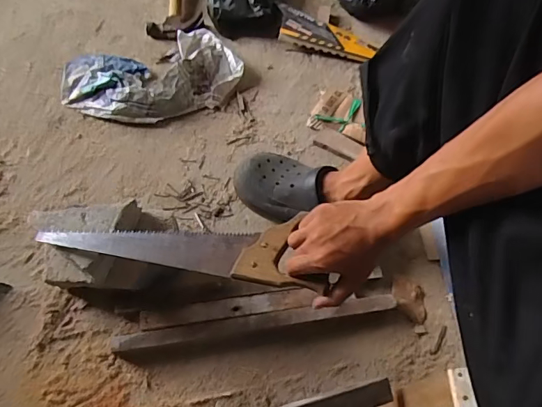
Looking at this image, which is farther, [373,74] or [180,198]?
[180,198]

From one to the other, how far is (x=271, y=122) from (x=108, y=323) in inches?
19.04

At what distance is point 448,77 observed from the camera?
1.334ft

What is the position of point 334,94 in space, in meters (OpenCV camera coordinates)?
(0.128, -0.222, 0.891)

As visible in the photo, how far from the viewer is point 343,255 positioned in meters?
0.473

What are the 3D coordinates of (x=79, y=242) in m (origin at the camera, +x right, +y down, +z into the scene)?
(-0.257, 0.053, 0.589)

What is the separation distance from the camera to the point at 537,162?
0.333 m

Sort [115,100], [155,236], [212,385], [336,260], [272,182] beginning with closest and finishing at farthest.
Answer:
[336,260]
[155,236]
[212,385]
[272,182]
[115,100]

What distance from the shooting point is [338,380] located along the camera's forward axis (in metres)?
0.661

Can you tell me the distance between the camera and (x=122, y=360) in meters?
0.674

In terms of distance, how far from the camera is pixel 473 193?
385 mm

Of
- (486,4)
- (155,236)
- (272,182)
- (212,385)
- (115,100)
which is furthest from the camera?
(115,100)

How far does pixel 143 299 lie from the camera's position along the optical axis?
69.4 centimetres

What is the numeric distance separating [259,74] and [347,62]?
0.196 meters

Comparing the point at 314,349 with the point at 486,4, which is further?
the point at 314,349

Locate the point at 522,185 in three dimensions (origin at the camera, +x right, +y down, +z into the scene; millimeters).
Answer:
(206, -15, 359)

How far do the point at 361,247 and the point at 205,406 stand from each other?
362 millimetres

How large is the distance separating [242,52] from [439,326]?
0.683 m

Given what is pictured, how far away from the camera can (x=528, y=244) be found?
37.8 centimetres

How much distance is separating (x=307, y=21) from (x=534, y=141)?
29.77 inches

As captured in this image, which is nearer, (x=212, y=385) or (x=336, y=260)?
(x=336, y=260)

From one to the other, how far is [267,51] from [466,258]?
2.336ft

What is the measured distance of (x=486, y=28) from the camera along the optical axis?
1.205 feet
